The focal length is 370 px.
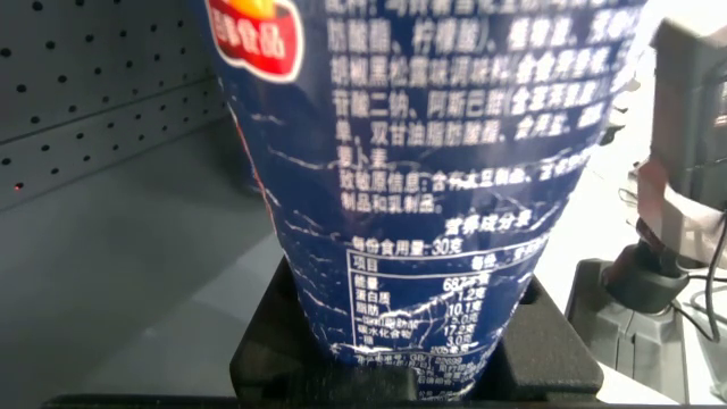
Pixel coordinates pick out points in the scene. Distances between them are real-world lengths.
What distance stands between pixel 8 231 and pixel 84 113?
0.103 m

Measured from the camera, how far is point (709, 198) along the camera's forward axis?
0.353 metres

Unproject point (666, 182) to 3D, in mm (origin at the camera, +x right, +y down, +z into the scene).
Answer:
(295, -27, 363)

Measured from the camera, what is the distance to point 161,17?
0.982 feet

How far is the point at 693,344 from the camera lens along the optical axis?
471 mm

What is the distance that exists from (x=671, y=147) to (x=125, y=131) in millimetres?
500

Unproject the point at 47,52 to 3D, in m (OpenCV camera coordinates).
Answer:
(-0.216, -0.106, 0.248)

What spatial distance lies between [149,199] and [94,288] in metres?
0.091

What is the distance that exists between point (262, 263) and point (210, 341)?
77 millimetres

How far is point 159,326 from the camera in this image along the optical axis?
257 mm

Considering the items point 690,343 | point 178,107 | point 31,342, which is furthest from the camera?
point 690,343

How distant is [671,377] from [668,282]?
11.0cm

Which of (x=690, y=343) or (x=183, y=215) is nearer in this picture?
(x=183, y=215)

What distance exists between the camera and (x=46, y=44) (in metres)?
0.245

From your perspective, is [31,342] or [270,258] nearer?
[31,342]

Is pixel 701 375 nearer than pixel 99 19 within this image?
No

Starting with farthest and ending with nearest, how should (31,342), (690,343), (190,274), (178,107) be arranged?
(690,343) → (178,107) → (190,274) → (31,342)

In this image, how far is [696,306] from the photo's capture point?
0.491 m

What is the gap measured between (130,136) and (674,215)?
0.534m

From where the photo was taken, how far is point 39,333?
0.765 ft

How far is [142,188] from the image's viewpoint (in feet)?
1.085

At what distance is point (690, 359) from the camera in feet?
1.485

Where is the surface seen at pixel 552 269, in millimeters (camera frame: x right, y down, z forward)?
(294, 95, 583)
